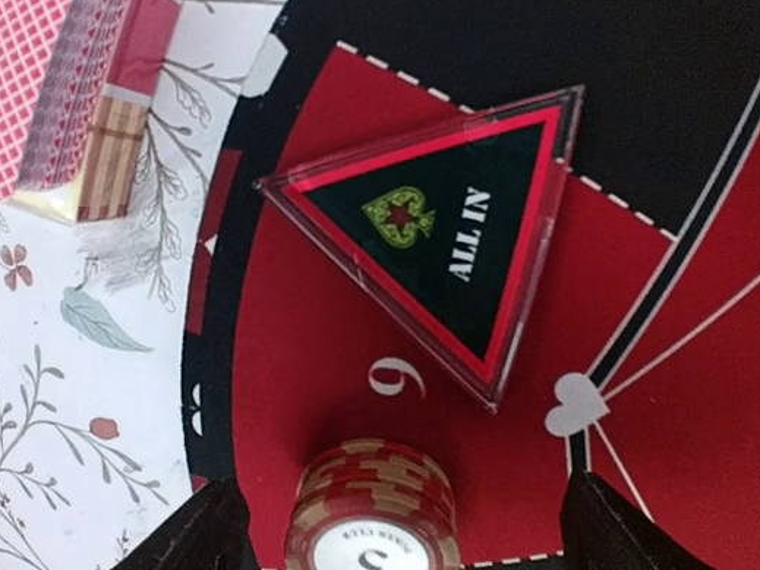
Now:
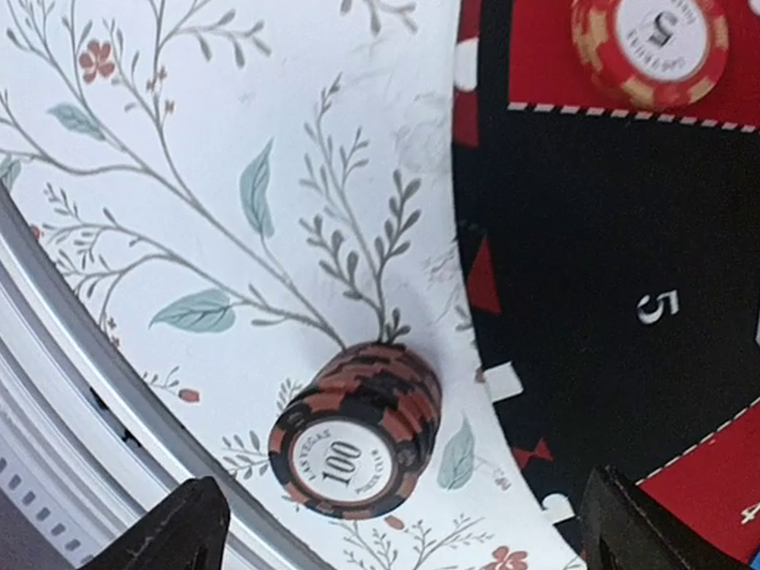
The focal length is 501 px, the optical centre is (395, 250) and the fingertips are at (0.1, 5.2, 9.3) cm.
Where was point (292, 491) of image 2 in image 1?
out of view
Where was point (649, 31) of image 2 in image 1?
[353, 569]
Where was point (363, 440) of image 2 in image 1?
out of view
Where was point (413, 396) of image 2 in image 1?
out of view
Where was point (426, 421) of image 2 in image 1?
out of view
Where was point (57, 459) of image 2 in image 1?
out of view
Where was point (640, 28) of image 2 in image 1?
[342, 568]
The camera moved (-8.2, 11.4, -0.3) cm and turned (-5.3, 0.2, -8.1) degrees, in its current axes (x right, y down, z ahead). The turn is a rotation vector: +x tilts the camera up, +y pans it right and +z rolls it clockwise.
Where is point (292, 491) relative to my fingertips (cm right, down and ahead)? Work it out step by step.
Same point in image 1: out of view, so can't triangulate
Depth by eye ≈ 12.1 cm
Right of the camera ≈ -2.7 cm
Down from the camera ≈ 6.4 cm
Offset = (right, down, depth) - fingertips = (-2.7, 6.4, 12.1) - (0.1, 5.2, 9.3) = (-2.8, 1.2, 2.8) cm
Would the fingertips close on that exact spot? no
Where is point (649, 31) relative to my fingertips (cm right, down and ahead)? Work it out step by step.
Same point in image 1: (353, 569)
Lens distortion: too large to triangulate
Depth by eye ≈ 10.5 cm
Right of the camera ≈ 6.3 cm
Down from the camera ≈ -5.4 cm
Offset = (right, down, depth) - fingertips = (6.3, -5.4, 10.5) - (0.1, 5.2, 9.3) = (6.2, -10.6, 1.2) cm
Would the fingertips close on that exact spot? no
